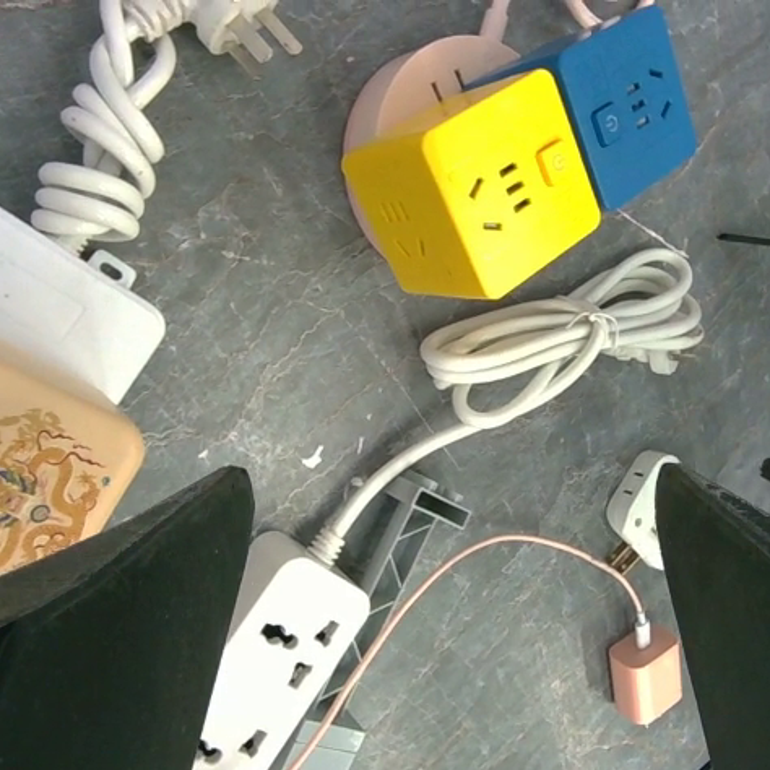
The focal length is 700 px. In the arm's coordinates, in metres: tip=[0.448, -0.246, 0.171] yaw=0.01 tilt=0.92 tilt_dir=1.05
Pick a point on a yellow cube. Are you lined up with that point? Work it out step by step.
Yellow cube: pixel (470, 187)
Spot straight below the gripper: (235, 397)
Error right in the image ≈ 0.052 m
Error up in the image ≈ 0.073 m
Image right, in the arm's axes = (cos(yaw), sin(yaw)) = (cos(0.01), sin(0.01)) = (1.000, 0.010)
Image up, in the arm's axes = (-sin(yaw), cos(yaw)) = (-0.010, 1.000)
Move = error right × image right + error up × image up = 0.052 × (1.000, 0.010) + 0.073 × (-0.010, 1.000) = (0.051, 0.074) m
Goal = tip + move = (0.448, -0.246) + (0.051, 0.074) = (0.499, -0.172) m
Length of the move = √(0.051² + 0.074²) = 0.090 m
Lined up (within 0.02 m)? 0.090 ≥ 0.02, so no
